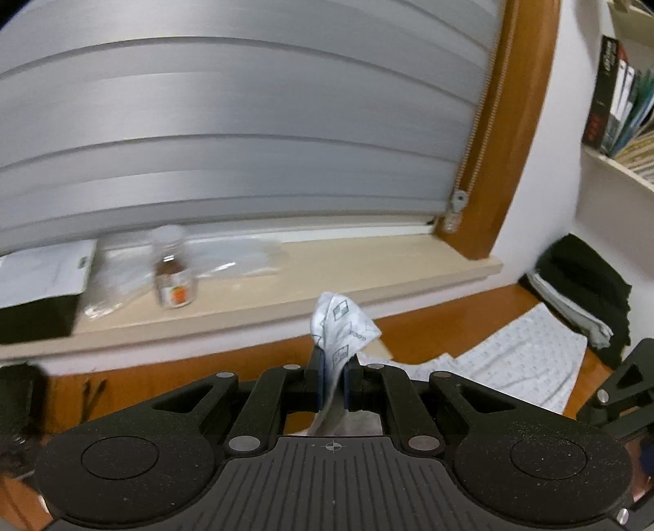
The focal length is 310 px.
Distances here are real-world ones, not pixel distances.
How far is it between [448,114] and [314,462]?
0.54m

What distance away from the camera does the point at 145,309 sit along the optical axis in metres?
0.29

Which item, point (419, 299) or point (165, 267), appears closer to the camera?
point (165, 267)

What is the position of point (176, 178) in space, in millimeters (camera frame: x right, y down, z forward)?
(-189, -116, 316)

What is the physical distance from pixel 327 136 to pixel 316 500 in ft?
1.33

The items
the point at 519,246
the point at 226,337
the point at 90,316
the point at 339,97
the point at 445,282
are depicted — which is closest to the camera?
the point at 90,316

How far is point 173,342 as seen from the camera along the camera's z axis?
0.37 meters

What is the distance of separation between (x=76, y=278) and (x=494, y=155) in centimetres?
65.4

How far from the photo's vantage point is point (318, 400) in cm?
9.6

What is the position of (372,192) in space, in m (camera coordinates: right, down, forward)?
(0.058, -0.134, 0.472)

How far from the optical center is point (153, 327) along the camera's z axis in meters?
0.29

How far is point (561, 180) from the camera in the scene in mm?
642

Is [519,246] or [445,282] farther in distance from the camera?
[519,246]

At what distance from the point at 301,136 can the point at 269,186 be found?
0.255 ft

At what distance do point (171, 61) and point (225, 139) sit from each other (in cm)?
12.1

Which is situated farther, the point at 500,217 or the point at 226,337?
the point at 500,217

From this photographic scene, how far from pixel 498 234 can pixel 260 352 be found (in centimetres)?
51.7

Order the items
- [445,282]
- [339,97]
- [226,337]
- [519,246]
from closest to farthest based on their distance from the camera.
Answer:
[339,97]
[226,337]
[445,282]
[519,246]

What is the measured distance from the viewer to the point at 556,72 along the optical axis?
41.1 centimetres

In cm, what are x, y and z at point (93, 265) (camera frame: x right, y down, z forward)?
(-30.4, -1.4, 29.8)

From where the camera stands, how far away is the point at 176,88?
254 mm

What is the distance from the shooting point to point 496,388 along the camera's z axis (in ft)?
1.44

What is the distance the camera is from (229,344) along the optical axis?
416mm
